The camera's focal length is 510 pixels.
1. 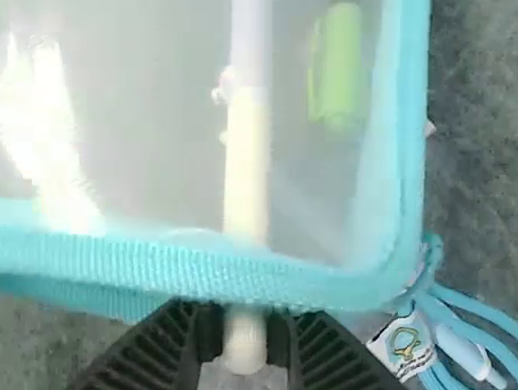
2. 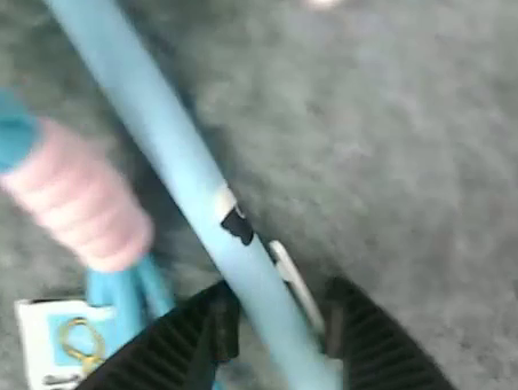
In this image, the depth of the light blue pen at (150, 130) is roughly 4 inches.
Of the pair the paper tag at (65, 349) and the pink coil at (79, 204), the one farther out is the paper tag.
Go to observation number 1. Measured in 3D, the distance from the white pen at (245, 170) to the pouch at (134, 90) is 3 inches.
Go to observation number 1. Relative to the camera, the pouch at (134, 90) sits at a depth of 8 inches.
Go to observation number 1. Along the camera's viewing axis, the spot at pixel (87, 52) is 8 inches out.
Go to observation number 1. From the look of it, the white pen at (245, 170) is 6 inches from the camera.
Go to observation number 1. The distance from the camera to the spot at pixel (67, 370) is 9 inches.
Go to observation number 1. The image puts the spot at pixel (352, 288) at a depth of 5 inches.
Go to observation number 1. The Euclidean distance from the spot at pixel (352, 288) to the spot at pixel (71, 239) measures 3 inches.
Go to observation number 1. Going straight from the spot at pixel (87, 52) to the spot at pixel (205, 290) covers 5 inches.
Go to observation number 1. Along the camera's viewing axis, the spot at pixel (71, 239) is 5 inches out.
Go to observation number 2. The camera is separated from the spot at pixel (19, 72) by 4 inches.
